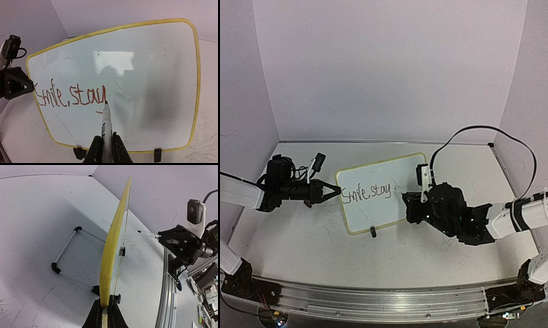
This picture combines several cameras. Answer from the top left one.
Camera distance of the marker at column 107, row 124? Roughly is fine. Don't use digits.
one hundred five millimetres
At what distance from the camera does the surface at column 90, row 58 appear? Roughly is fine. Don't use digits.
one hundred sixty-one millimetres
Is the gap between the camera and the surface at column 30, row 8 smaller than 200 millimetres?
no
